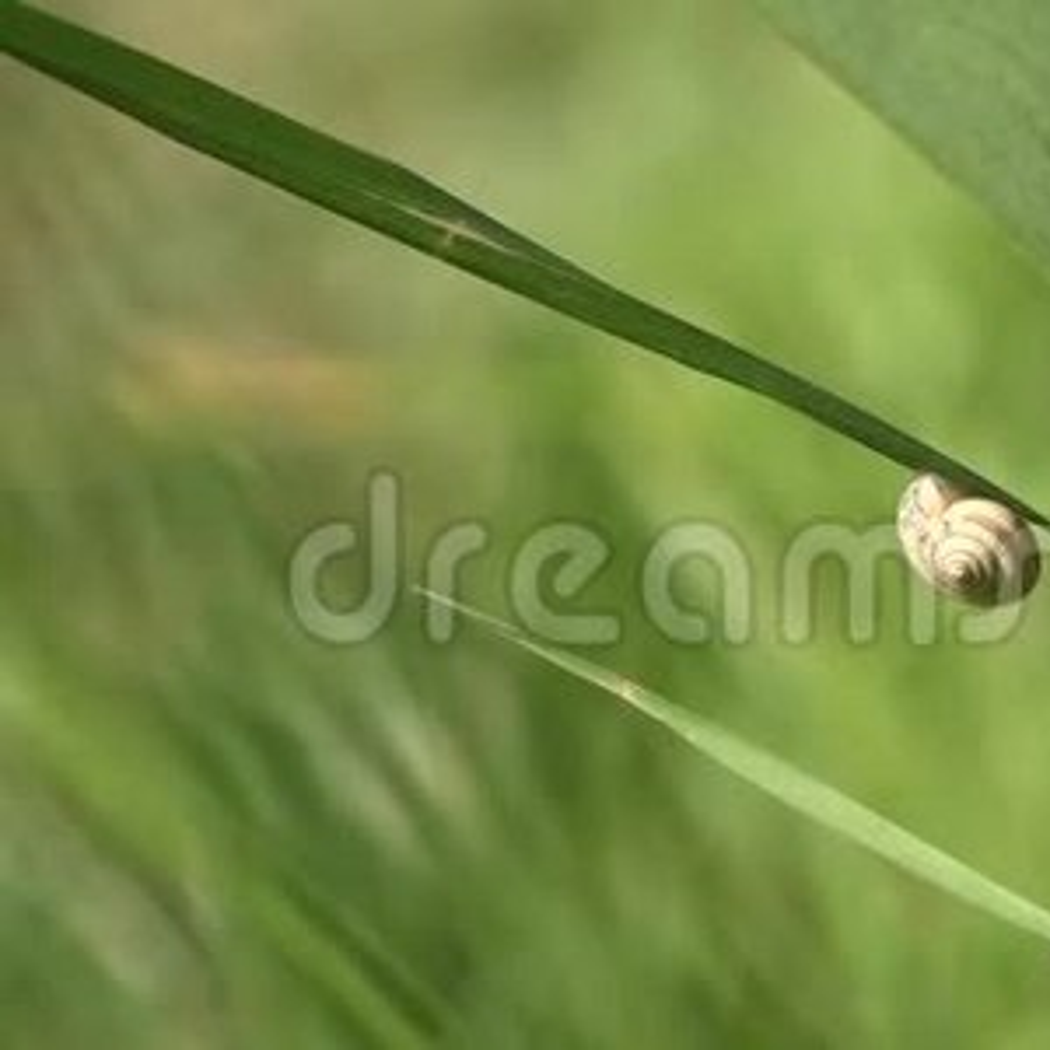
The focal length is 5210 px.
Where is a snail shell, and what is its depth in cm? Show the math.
Pixel: (967, 544)
Opposite edges: (904, 502), (1030, 586)
Size in pixels = √((1030 − 904)² + (586 − 502)²) = 151 px
Real size ≈ 1.2 cm
Distance from the camera = focal length × real size ÷ size in pixels = 5210 × 1.2 ÷ 151 = 41.4 cm
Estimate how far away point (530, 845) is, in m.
0.564
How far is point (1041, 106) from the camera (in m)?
0.436
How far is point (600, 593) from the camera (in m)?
0.612
